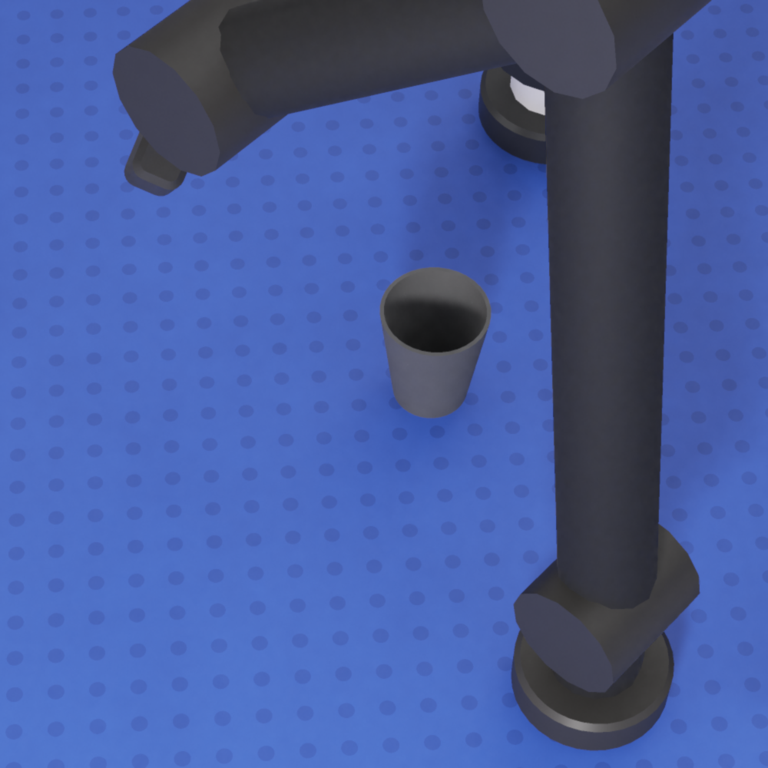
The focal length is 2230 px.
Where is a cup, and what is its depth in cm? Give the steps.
Position in the image: (433, 326)
Endpoints: (427, 267), (452, 411)
Size in the image = sqrt((452 - 427)^2 + (411 - 267)^2) = 146 px
True size: about 11.1 cm
Depth = focal length * true size / size in the image = 2230 * 11.1 / 146 = 169.5 cm
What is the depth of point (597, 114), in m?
1.07
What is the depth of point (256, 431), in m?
1.64
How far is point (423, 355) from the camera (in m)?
1.56
